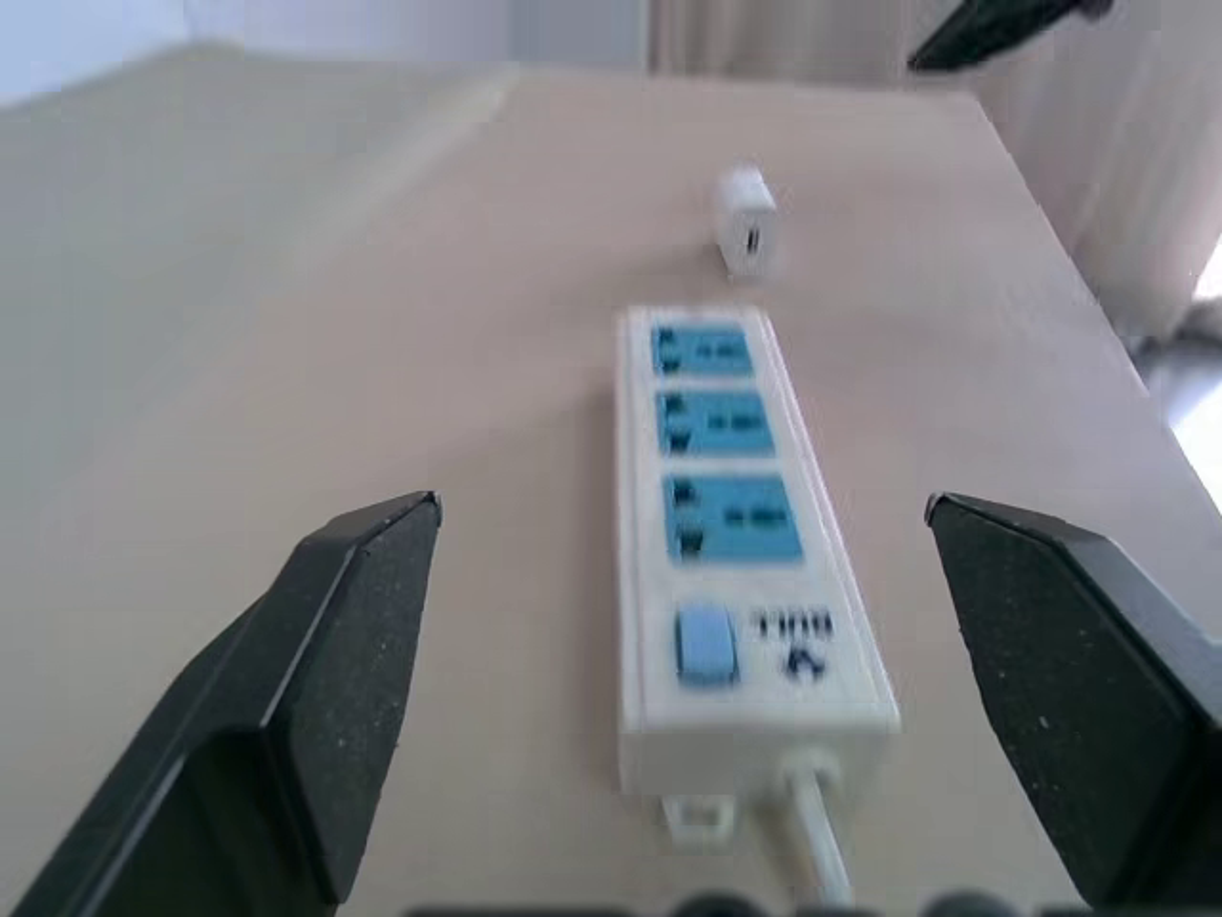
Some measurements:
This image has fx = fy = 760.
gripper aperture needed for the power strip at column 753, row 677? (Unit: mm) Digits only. 53
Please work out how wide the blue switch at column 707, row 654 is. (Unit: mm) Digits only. 12
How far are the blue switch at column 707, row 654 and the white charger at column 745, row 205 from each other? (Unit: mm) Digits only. 258
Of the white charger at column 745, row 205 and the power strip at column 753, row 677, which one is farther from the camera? white charger
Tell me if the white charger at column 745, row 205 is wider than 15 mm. Yes.
